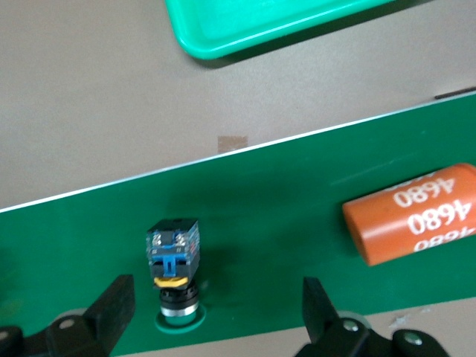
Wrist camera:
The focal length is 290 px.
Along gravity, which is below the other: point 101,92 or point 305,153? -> point 101,92
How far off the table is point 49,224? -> 0.072 meters
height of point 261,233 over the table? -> 0.072 meters
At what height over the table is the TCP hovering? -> 0.132 meters
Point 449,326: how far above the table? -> 0.000 meters
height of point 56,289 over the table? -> 0.072 meters
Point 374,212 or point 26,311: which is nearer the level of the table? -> point 26,311
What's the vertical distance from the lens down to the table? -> 0.282 meters
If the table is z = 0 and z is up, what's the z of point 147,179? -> 0.071 meters
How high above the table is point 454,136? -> 0.069 meters
